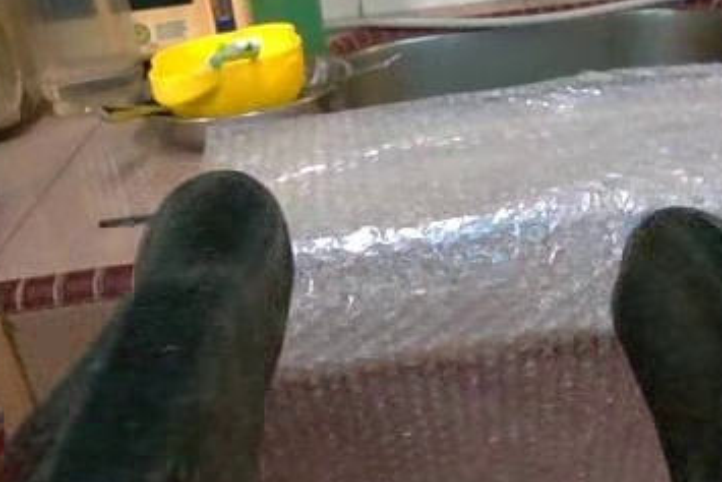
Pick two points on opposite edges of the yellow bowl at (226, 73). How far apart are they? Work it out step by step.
Real size ≈ 10.7 cm
Edge pixels: (153, 89), (305, 57)
Size in pixels = sqrt((305 - 153)^2 + (89 - 57)^2) = 155 px
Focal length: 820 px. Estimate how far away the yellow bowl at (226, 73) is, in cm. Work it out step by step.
Distance from the camera = focal length * real size / size in pixels = 820 * 10.7 / 155 = 56.6 cm
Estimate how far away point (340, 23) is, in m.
0.88
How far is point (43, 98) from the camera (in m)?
0.68
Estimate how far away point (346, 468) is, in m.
0.46
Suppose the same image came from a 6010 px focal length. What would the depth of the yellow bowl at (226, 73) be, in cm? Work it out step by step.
Distance from the camera = focal length * real size / size in pixels = 6010 * 10.7 / 155 = 414.9 cm
